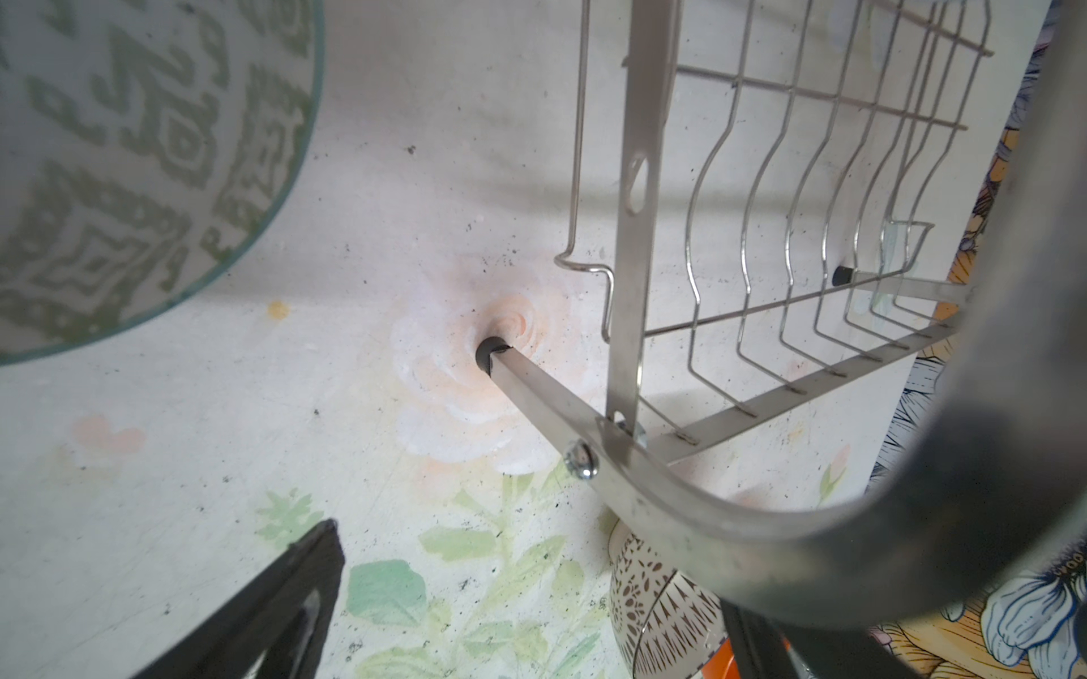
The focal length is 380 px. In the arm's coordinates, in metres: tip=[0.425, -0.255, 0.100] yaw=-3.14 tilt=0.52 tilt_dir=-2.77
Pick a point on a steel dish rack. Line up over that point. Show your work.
Steel dish rack: pixel (767, 564)
Where the gripper would land: (432, 400)
Gap right in the picture: about 0.021 m
Gap up in the picture: about 0.024 m (measured in the arm's xy plane; from this camera angle, the point appears below the landing spot)
Picture right, in the arm's axes = (cos(yaw), sin(yaw)) = (cos(-3.14), sin(-3.14)) = (-1.000, -0.002)
Picture up, in the arm's axes = (-sin(yaw), cos(yaw)) = (0.002, -1.000)
Move = gap right * picture right + gap up * picture up = 0.021 * (-1.000, -0.002) + 0.024 * (0.002, -1.000) = (-0.021, -0.024) m
Target = tip + move = (0.425, -0.255) + (-0.021, -0.024) = (0.404, -0.279) m
Distance to move = sqrt((-0.021)^2 + (-0.024)^2) = 0.032 m
Lined up before the move (within 0.02 m)? 0.032 >= 0.02, so no
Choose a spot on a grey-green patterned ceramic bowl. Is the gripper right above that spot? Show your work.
Grey-green patterned ceramic bowl: pixel (160, 97)
Where the gripper would land: (432, 400)
Gap right in the picture: about -0.066 m
Gap up in the picture: about 0.100 m
Picture right, in the arm's axes = (cos(yaw), sin(yaw)) = (cos(-3.14), sin(-3.14)) = (-1.000, -0.002)
Picture up, in the arm's axes = (-sin(yaw), cos(yaw)) = (0.002, -1.000)
Move = gap right * picture right + gap up * picture up = -0.066 * (-1.000, -0.002) + 0.100 * (0.002, -1.000) = (0.066, -0.100) m
Target = tip + move = (0.425, -0.255) + (0.066, -0.100) = (0.491, -0.355) m
Distance to move = sqrt(0.066^2 + (-0.100)^2) = 0.120 m
Lined up (within 0.02 m)? 0.120 >= 0.02, so no
